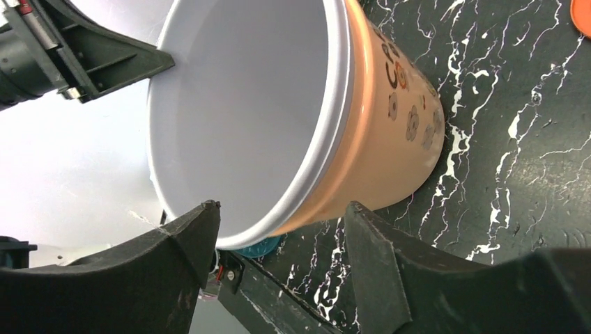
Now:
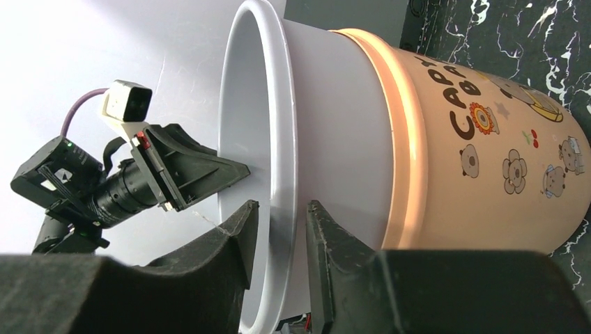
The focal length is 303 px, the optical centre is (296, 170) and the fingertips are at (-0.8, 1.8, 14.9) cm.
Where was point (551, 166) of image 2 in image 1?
[429, 126]
